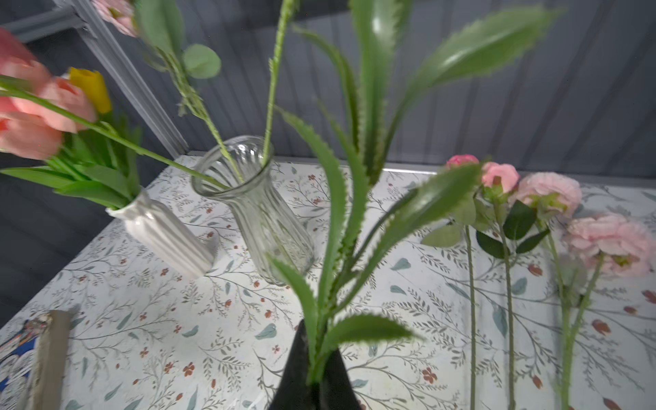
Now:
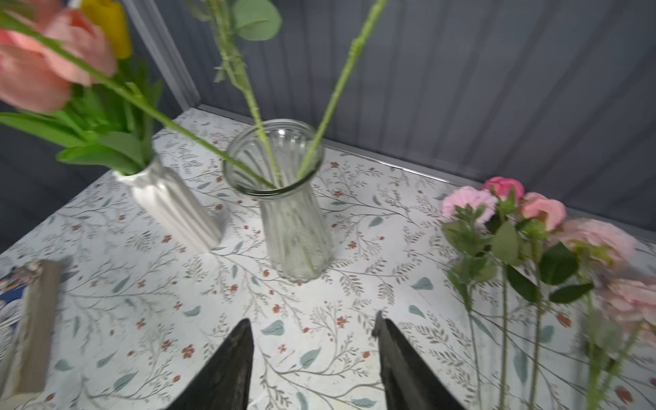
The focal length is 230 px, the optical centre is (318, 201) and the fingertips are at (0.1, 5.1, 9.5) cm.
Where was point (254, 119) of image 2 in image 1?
[217, 141]
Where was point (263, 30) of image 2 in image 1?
[209, 69]
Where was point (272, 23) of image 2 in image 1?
[214, 63]
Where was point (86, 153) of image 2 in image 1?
[76, 187]
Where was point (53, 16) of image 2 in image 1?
[44, 85]
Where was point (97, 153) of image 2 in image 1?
[87, 188]
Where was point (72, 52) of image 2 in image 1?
[59, 106]
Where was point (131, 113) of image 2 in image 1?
[113, 151]
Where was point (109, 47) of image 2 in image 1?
[89, 100]
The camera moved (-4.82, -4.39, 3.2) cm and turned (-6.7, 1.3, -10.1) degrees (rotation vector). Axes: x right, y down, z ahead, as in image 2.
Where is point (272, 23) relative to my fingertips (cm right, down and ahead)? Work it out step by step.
Match in image 1: (214, 63)
Lens distortion: small
Corrected for the turn = (214, 63) rotated by (6.7, -1.3, 10.1) degrees = (229, 3)
Parallax in x = 229 - 272 = -43 px
Pixels from centre = 229 - 318 = -89 px
Depth = (focal length · move right - pixels from centre · move ahead) / parallax = (230 · (-4.82) - (-89) · 3.2) / (-43) = (-1108.6 - (-284.8)) / (-43) = -823.8 / (-43) = 19.2 cm
Right of the camera ≈ -3.8 cm
Down from the camera ≈ -13.8 cm
From the fingertips = (right, down, depth) - fingertips = (-3.8, -13.8, 19.2) - (0.1, 5.1, 9.5) = (-3.9, -18.9, 9.7) cm
Would the fingertips close on that exact spot? no
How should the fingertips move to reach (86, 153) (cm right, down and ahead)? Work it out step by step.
Match in image 1: (76, 187)
Lens distortion: small
Corrected for the turn = (76, 187) rotated by (6.7, -1.3, 10.1) degrees = (67, 114)
Parallax in y = 114 - 153 = -39 px
Pixels from centre = 114 - 201 = -87 px
Depth = (focal length · move down - pixels from centre · move ahead) / parallax = (230 · (-4.39) - (-87) · 3.2) / (-39) = (-1009.7 - (-278.4)) / (-39) = -731.3 / (-39) = 18.8 cm
Right of the camera ≈ -19.0 cm
Down from the camera ≈ -3.6 cm
From the fingertips = (right, down, depth) - fingertips = (-19.0, -3.6, 18.8) - (0.1, 5.1, 9.5) = (-19.1, -8.7, 9.3) cm
Would the fingertips close on that exact spot? no
